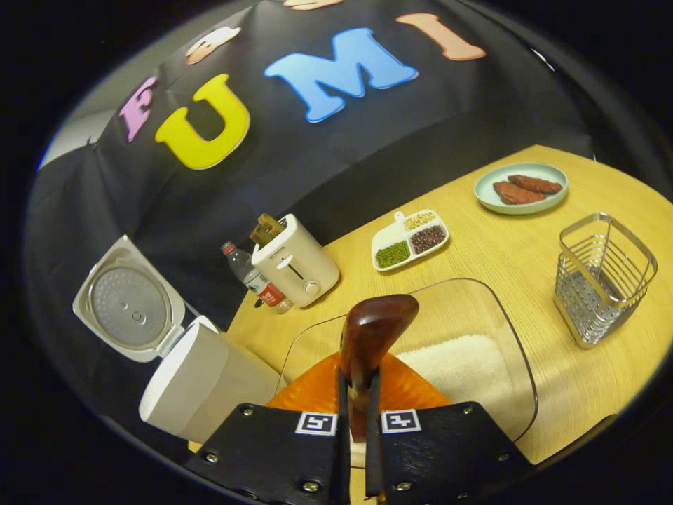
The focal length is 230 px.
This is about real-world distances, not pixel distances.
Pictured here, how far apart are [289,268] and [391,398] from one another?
37.2 cm

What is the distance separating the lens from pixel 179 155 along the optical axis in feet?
1.74

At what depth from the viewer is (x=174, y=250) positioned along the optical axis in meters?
0.73

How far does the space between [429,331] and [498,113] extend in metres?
0.66

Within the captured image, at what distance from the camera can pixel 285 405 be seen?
7.6 cm

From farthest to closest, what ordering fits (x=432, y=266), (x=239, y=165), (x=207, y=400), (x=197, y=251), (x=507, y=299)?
(x=197, y=251)
(x=239, y=165)
(x=432, y=266)
(x=507, y=299)
(x=207, y=400)

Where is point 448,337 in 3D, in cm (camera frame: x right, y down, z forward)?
(12.9, 11.3, 22.5)

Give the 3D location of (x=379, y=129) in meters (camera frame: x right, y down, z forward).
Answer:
(0.101, -0.352, 0.483)

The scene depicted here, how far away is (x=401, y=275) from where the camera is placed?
39.3 cm

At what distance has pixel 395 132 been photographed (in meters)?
0.48

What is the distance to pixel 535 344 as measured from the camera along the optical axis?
0.15 metres

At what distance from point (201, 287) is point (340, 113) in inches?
34.58

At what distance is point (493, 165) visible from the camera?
468 millimetres

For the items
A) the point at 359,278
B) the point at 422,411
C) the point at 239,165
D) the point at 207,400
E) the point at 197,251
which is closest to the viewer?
the point at 422,411

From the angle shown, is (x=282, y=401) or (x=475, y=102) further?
(x=475, y=102)

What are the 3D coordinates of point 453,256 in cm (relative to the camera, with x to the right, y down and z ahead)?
(19.7, 0.7, 34.5)

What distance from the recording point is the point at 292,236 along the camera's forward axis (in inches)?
16.73

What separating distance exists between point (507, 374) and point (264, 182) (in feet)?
2.24

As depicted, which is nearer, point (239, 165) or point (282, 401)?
point (282, 401)

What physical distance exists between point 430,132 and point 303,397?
623 millimetres

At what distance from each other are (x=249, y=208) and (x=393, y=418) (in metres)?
0.68

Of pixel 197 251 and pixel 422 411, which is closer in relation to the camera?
pixel 422 411

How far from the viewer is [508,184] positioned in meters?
0.35
